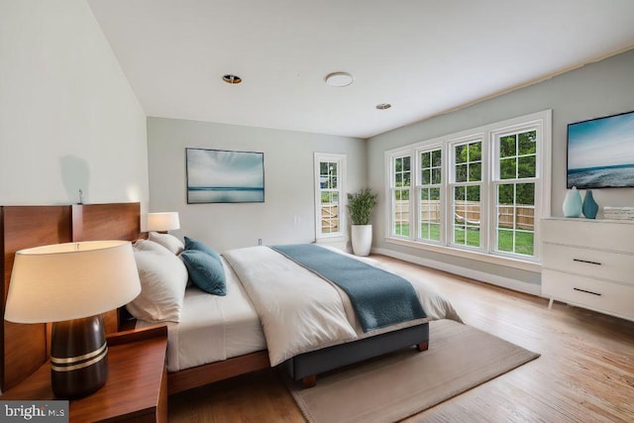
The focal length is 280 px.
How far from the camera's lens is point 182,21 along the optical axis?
6.73 ft

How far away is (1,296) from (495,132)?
4637 mm

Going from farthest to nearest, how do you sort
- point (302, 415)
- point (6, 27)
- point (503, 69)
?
point (503, 69)
point (302, 415)
point (6, 27)

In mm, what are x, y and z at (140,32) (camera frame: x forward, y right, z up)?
(2162, -1386, 1405)

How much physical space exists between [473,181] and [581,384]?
2812 mm

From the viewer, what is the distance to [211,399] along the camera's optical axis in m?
1.77

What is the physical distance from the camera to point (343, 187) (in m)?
5.86

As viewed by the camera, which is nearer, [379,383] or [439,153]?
[379,383]

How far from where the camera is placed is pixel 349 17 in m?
2.04

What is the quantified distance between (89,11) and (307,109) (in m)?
2.60

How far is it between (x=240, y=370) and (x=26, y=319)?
1178mm

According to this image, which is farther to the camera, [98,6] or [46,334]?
[98,6]

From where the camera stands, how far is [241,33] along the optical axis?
7.26 ft

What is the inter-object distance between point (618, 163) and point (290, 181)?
169 inches

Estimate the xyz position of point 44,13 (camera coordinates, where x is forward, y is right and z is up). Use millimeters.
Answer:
(1249, -1236, 897)

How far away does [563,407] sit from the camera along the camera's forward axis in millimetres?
1640

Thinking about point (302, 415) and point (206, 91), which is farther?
point (206, 91)

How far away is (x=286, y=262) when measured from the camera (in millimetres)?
2791

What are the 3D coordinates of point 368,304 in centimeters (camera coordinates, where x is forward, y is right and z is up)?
(193, 36, -65)

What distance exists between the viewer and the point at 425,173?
4.89 metres

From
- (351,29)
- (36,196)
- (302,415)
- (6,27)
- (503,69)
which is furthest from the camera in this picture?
(503,69)

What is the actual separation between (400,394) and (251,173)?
13.1 feet

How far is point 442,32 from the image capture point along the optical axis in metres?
2.23
